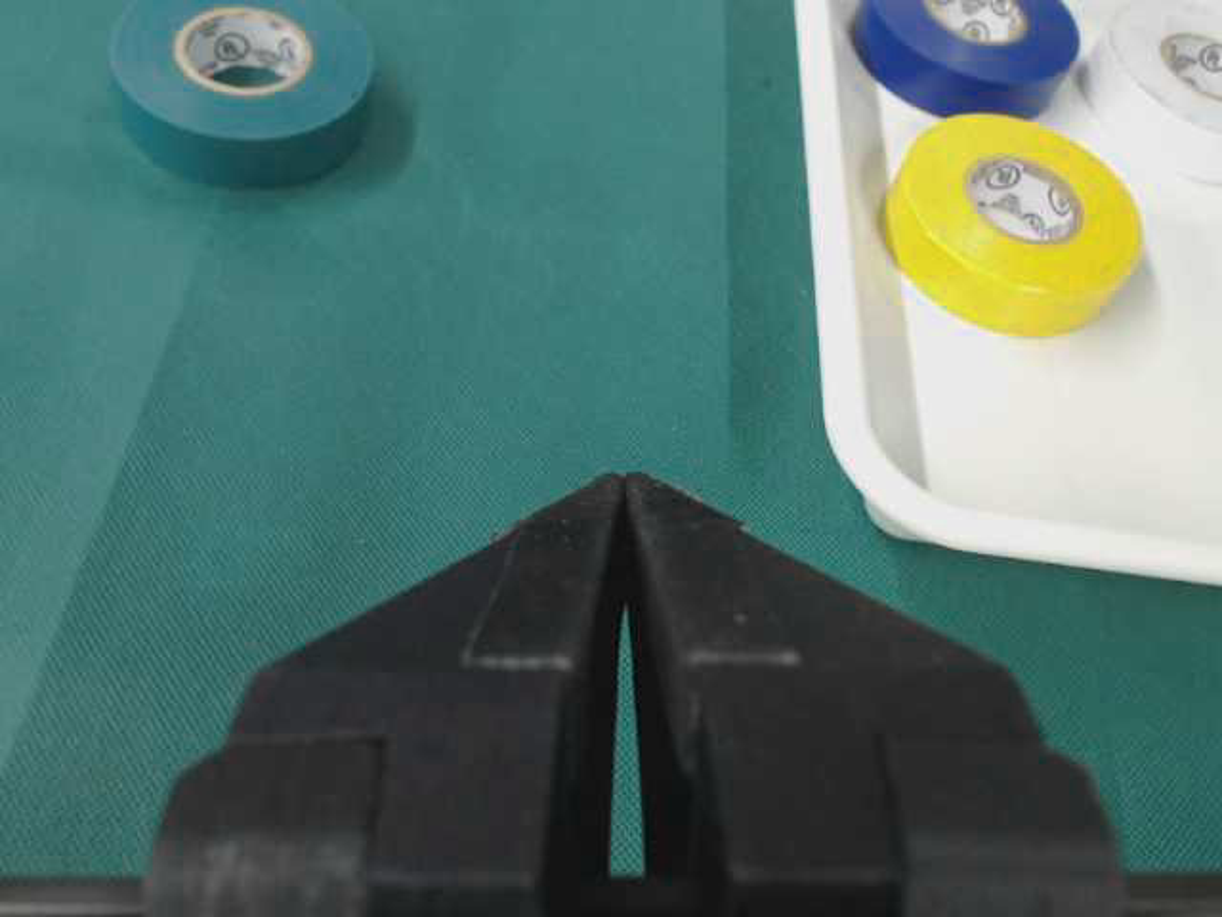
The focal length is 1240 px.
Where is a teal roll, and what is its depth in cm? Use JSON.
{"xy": [153, 94], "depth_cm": 32.0}
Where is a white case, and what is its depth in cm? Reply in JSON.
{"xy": [1011, 438], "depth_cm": 31.4}
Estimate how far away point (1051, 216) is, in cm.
33.4
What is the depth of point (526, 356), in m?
0.309
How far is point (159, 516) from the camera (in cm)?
27.1
